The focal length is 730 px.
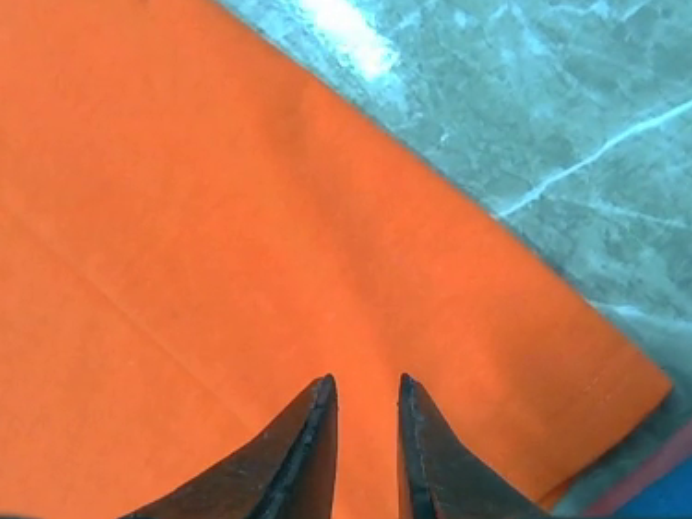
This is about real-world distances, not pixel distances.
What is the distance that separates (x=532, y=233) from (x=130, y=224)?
0.127 meters

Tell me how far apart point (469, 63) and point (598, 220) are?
6.1 centimetres

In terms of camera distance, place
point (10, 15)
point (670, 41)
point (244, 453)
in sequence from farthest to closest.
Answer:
point (10, 15), point (670, 41), point (244, 453)

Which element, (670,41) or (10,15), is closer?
(670,41)

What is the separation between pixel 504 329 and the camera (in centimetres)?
21.5

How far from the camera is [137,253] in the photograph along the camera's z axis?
238 millimetres

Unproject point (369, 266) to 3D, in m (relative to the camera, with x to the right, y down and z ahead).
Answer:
(0.008, 0.003, 0.224)

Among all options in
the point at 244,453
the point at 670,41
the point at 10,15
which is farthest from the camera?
the point at 10,15

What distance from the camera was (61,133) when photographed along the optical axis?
23.8cm

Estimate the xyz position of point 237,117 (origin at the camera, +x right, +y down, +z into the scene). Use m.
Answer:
(-0.033, -0.043, 0.228)

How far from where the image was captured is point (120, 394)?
0.244 meters

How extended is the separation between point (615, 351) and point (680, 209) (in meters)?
0.047

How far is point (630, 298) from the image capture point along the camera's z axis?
21.7cm

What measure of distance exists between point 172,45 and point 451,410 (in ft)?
0.461

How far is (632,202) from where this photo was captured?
21.4 centimetres

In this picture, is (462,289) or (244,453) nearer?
(244,453)

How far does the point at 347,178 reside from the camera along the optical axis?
0.224 meters

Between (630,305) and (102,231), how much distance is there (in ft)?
0.551

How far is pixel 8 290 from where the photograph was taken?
0.808 ft

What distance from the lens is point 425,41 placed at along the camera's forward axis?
0.219m

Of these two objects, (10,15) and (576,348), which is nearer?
(576,348)

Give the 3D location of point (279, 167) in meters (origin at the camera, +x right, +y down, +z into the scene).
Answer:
(-0.020, -0.028, 0.227)

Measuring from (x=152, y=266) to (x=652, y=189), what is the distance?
157 mm
